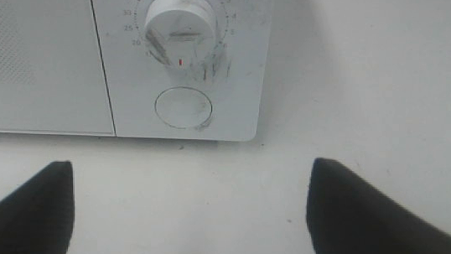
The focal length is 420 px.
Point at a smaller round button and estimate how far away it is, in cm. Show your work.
Position in the image: (183, 107)
Endpoints: (155, 108), (211, 108)
Apparent span = 211 - 155 = 56 px
Physical span ≈ 3.5 cm
Distance from the camera = focal length × physical span / apparent span = 420 × 3.5 / 56 = 26.2 cm
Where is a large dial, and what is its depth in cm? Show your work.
Position in the image: (180, 23)
Endpoints: (143, 30), (216, 30)
Apparent span = 216 - 143 = 73 px
Physical span ≈ 3.5 cm
Distance from the camera = focal length × physical span / apparent span = 420 × 3.5 / 73 = 20.1 cm
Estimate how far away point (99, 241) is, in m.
0.24
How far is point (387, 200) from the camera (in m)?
0.09
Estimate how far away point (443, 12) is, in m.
0.44
